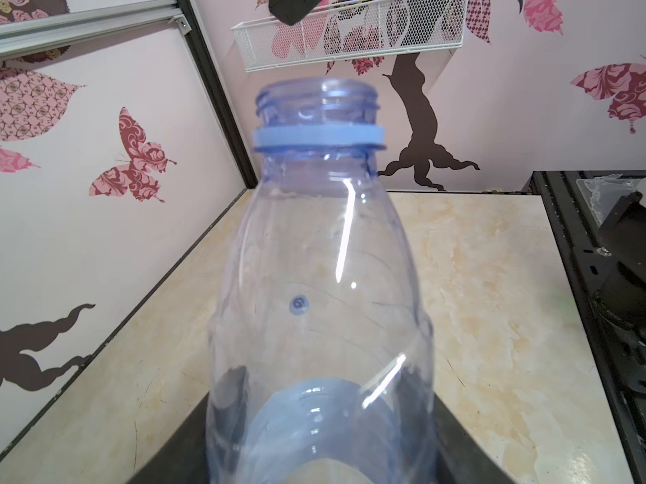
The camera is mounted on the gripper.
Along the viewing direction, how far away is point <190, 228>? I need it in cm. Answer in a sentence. The depth of point <190, 228> is 67.4 cm.
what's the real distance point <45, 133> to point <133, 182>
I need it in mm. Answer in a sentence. The distance from point <45, 133> to point <133, 182> is 148 mm.
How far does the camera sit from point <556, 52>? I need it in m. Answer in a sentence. The estimated depth of point <556, 52> from the camera is 0.450 m.
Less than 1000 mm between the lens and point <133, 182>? Yes.
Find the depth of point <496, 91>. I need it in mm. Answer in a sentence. The estimated depth of point <496, 91> from the camera is 512 mm.
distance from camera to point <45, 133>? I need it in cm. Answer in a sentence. Measured from the camera, point <45, 133> is 41.8 cm away.
